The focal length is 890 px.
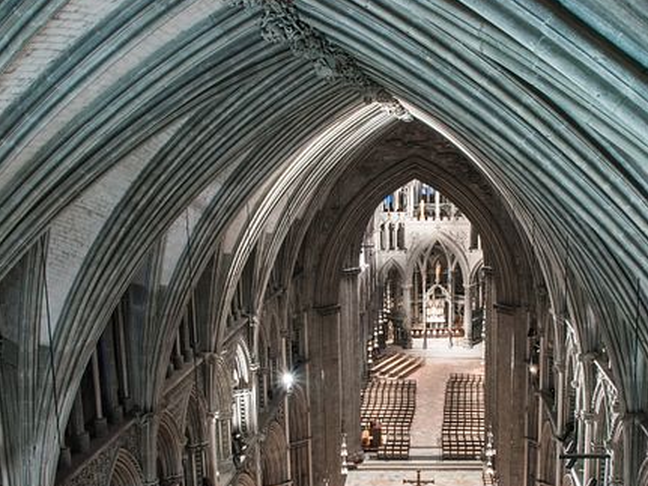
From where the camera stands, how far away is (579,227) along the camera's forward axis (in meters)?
10.3

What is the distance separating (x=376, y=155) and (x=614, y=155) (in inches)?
814

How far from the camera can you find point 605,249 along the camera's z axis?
10.6 m

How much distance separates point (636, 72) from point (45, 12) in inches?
218

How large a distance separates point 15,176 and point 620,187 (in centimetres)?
677

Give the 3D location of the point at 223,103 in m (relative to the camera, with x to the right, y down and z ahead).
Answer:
(-1.44, -2.02, 13.23)

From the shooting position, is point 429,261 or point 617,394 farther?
point 429,261

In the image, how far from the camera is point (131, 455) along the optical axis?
1541cm

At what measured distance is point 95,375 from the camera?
48.3 feet

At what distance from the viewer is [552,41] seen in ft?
15.6

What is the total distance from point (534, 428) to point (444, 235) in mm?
20999

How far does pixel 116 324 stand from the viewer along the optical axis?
1558cm

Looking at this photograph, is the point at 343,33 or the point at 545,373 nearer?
the point at 343,33

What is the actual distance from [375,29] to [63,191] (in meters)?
5.11

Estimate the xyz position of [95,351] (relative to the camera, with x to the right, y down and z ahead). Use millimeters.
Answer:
(-3729, 1787, 15025)

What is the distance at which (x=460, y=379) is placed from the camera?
40810mm

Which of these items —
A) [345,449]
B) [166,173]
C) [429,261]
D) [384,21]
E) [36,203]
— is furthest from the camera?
[429,261]

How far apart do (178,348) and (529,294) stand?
497 inches

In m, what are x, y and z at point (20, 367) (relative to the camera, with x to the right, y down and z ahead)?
(-4.03, 1.67, 12.29)

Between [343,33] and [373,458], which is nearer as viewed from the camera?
[343,33]

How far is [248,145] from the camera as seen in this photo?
46.7 feet

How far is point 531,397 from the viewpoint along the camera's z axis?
86.4 feet

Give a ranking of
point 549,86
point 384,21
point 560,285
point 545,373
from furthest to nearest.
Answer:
point 545,373 > point 560,285 > point 384,21 > point 549,86
